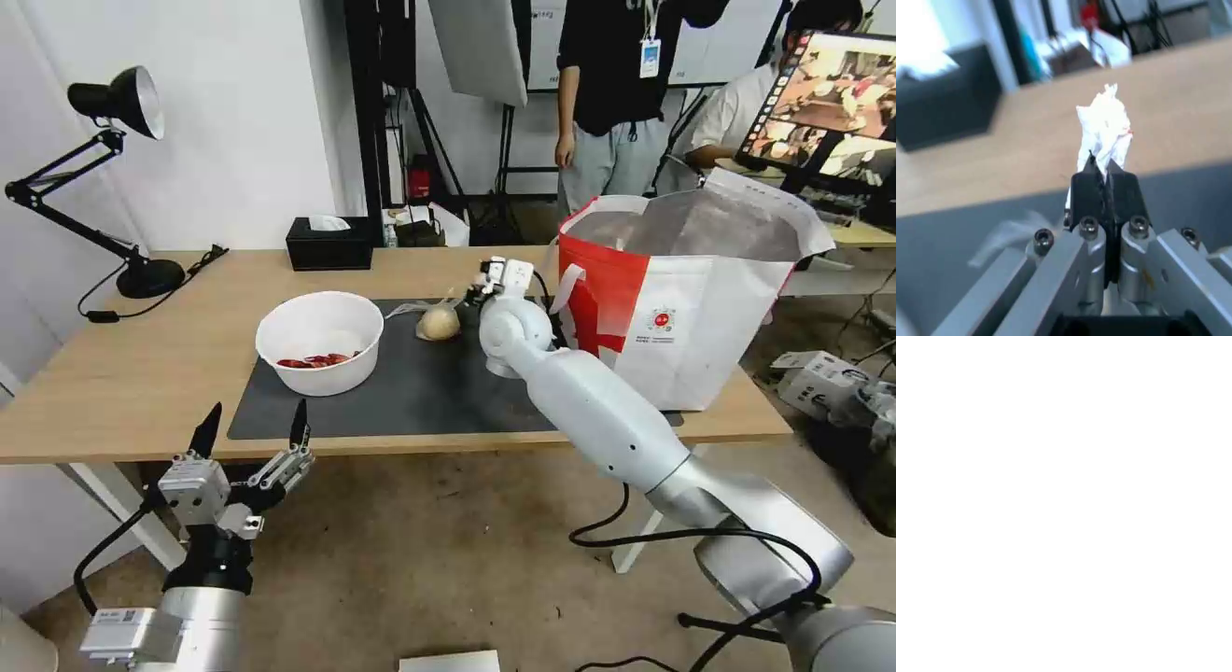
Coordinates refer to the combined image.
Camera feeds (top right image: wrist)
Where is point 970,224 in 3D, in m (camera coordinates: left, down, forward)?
(0.127, 0.058, 0.321)

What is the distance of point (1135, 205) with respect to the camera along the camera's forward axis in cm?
10.7

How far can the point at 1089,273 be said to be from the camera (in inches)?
3.53

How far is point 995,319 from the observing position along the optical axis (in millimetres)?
65

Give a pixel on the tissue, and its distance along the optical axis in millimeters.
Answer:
[1105,128], 142 millimeters

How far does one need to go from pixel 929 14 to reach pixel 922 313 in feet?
1.360

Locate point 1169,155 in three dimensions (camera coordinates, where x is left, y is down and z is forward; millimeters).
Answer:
(-142, -13, 294)

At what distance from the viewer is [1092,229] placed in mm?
93

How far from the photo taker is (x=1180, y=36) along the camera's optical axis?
216.0cm

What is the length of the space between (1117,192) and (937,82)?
395 millimetres

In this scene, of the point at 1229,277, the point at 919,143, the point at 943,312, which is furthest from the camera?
the point at 919,143

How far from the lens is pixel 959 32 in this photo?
547 millimetres

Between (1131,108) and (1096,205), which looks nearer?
(1096,205)

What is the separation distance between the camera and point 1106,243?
0.100 metres

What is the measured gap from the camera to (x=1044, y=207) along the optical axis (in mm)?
302

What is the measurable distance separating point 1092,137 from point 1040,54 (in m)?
0.816

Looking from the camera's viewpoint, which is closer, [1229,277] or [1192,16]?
[1229,277]

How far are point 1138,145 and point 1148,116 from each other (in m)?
0.054
